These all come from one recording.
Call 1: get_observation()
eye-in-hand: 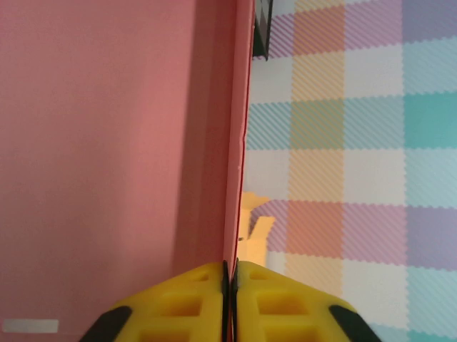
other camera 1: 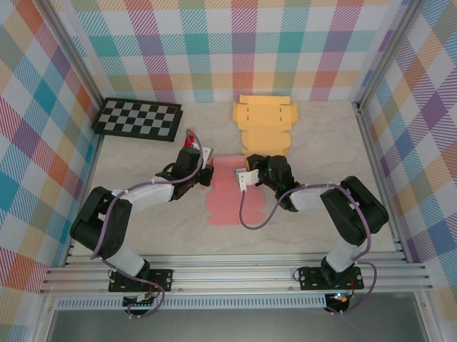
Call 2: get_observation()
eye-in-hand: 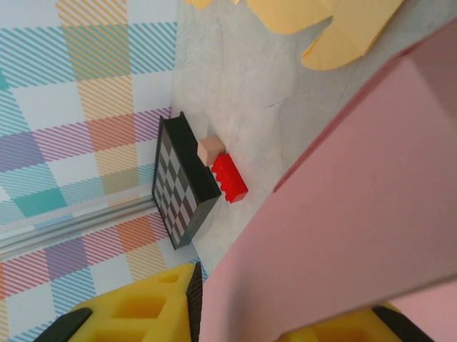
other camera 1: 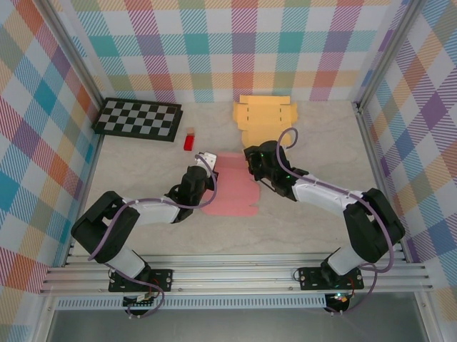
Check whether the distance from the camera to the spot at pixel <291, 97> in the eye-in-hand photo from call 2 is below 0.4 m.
Yes

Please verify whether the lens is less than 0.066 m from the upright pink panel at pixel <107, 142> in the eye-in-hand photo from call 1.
No

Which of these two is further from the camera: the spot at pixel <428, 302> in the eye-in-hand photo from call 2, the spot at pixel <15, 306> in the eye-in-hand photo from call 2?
The spot at pixel <15, 306> in the eye-in-hand photo from call 2 is more distant.

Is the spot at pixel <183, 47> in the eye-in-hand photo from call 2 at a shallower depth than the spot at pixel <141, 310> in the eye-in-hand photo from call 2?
No

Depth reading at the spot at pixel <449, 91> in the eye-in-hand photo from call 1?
I'd say 0.417 m.

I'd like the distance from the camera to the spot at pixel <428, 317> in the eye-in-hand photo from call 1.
Estimated at 0.388 m.

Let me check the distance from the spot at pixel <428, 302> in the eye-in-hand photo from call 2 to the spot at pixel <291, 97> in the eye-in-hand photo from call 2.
It's about 0.191 m.

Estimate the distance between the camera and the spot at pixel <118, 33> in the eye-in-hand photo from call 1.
Around 0.148 m.

